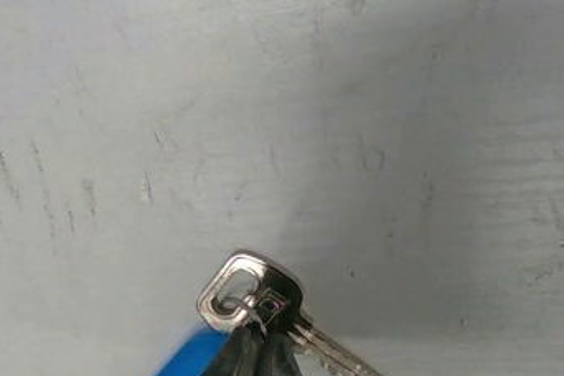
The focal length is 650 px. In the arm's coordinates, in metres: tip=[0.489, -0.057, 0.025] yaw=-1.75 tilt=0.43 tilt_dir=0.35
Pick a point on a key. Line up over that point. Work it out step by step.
Key: pixel (251, 289)
Spot straight below the gripper: (270, 327)
Error right in the image: about -0.005 m
Error up in the image: about 0.009 m
Image right, in the arm's axes = (cos(yaw), sin(yaw)) = (cos(-1.75), sin(-1.75)) = (-0.178, -0.984)
Image up, in the arm's axes = (-sin(yaw), cos(yaw)) = (0.984, -0.178)
Move = error right * image right + error up * image up = -0.005 * (-0.178, -0.984) + 0.009 * (0.984, -0.178) = (0.010, 0.003) m
New position = tip + move = (0.489, -0.057) + (0.010, 0.003) = (0.499, -0.054) m
Distance to move = sqrt(0.010^2 + 0.003^2) = 0.010 m
Already lined up (within 0.02 m)? 0.010 < 0.02, so yes
